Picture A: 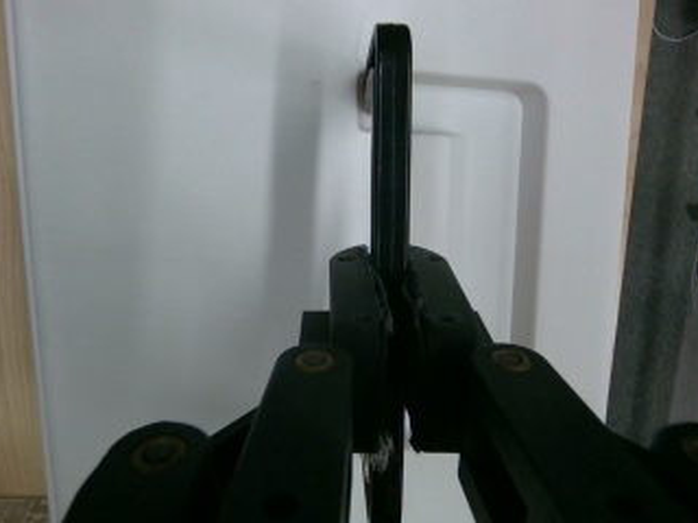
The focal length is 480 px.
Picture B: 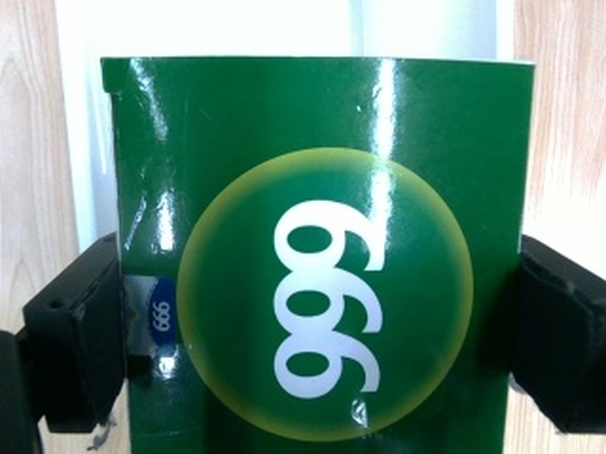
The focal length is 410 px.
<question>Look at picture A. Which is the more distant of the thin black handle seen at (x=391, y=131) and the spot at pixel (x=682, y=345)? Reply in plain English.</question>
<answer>Of the pair the thin black handle seen at (x=391, y=131) and the spot at pixel (x=682, y=345), the one farther out is the spot at pixel (x=682, y=345).</answer>
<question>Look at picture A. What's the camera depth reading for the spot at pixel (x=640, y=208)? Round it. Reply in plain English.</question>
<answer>The depth at the spot at pixel (x=640, y=208) is 1.2 m.</answer>
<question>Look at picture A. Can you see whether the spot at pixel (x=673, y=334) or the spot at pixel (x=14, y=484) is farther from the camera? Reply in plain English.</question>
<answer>Of the spot at pixel (x=673, y=334) and the spot at pixel (x=14, y=484), the more distant from the viewpoint is the spot at pixel (x=673, y=334).</answer>
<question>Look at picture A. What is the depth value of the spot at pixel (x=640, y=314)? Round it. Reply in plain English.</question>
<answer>The spot at pixel (x=640, y=314) sits 1.2 m from the camera.</answer>
